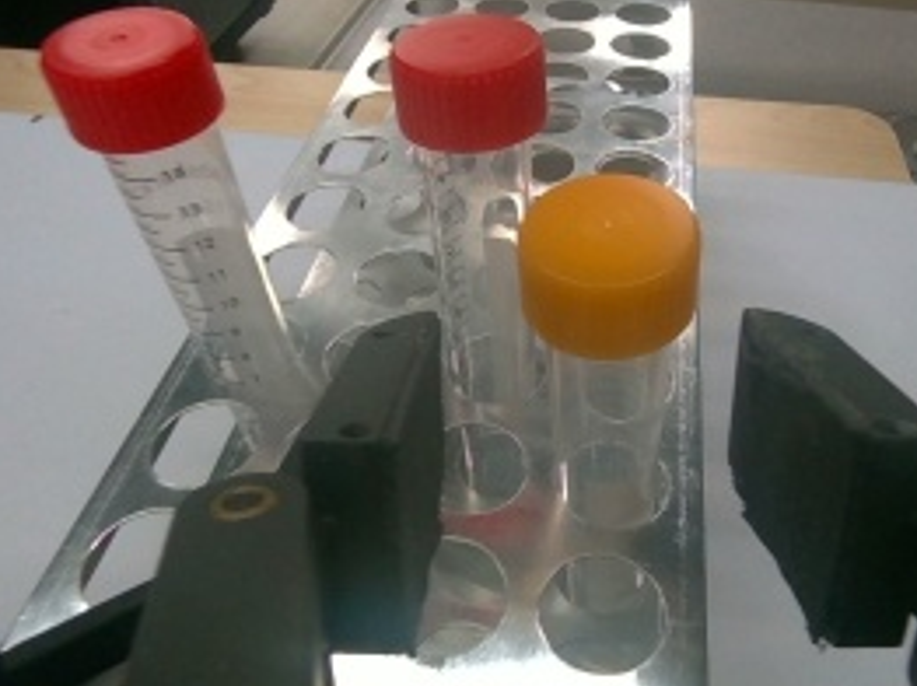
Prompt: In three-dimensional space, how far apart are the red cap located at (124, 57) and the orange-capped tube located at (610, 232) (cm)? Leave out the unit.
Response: 6.8

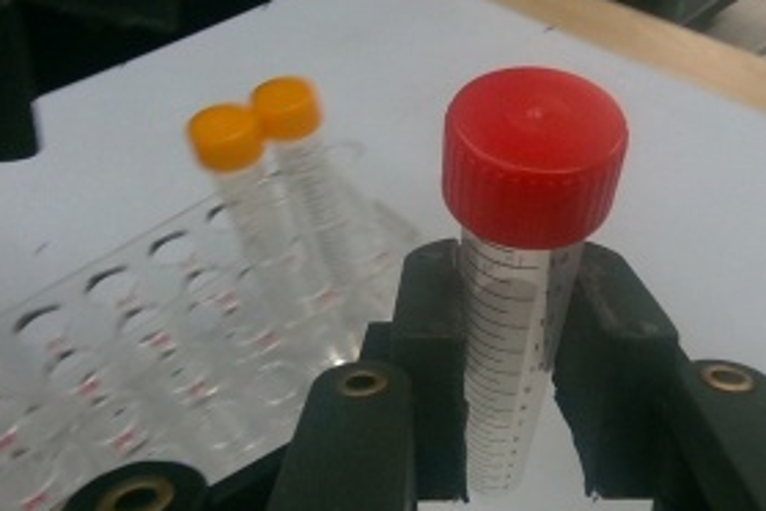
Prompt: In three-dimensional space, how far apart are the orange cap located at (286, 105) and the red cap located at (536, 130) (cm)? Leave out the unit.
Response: 14.2

